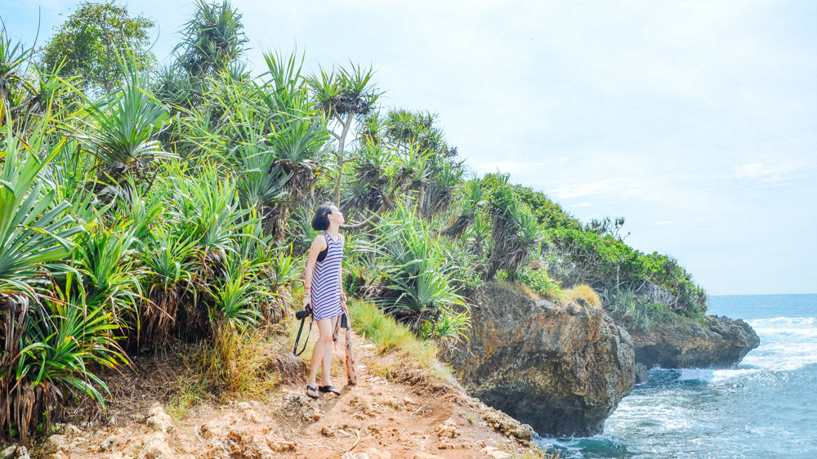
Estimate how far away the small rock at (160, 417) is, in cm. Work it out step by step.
Edges: (150, 407), (169, 430)
True size ≈ 23.2 cm
Size in the image = √((169 - 150)² + (430 - 407)²) = 30 px
Focal length ≈ 480 px
Distance from the camera = focal length × true size / size in the image = 480 × 23.2 / 30 = 371.2 cm
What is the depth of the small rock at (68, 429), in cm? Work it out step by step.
Edges: (52, 429), (82, 431)
True size ≈ 21.7 cm
Size in the image = √((82 - 52)² + (431 - 429)²) = 30 px
Distance from the camera = focal length × true size / size in the image = 480 × 21.7 / 30 = 347.2 cm
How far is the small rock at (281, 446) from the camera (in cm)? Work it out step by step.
Edges: (268, 445), (296, 445)
True size ≈ 22.6 cm
Size in the image = 296 - 268 = 28 px
Distance from the camera = focal length × true size / size in the image = 480 × 22.6 / 28 = 387.4 cm
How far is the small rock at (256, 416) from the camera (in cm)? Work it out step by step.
Edges: (244, 411), (264, 422)
True size ≈ 20.4 cm
Size in the image = √((264 - 244)² + (422 - 411)²) = 23 px
Distance from the camera = focal length × true size / size in the image = 480 × 20.4 / 23 = 425.7 cm
